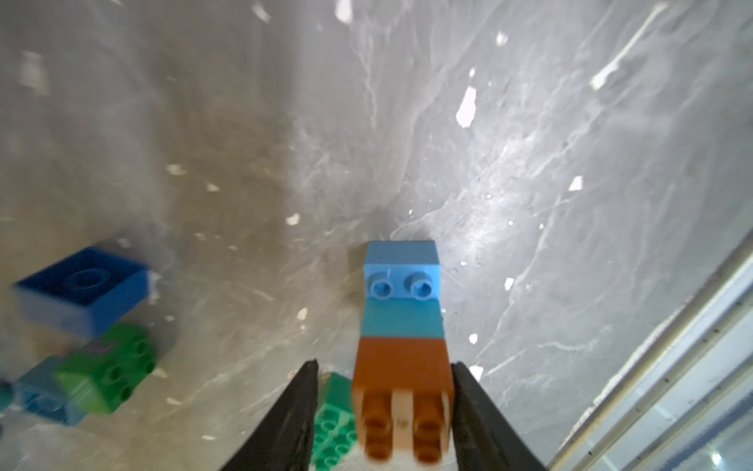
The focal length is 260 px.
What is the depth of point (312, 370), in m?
0.089
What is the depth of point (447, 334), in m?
0.145
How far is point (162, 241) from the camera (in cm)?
13.4
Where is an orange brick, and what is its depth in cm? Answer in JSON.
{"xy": [404, 388], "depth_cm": 8.0}
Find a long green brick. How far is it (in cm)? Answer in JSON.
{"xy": [100, 373], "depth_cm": 14.1}
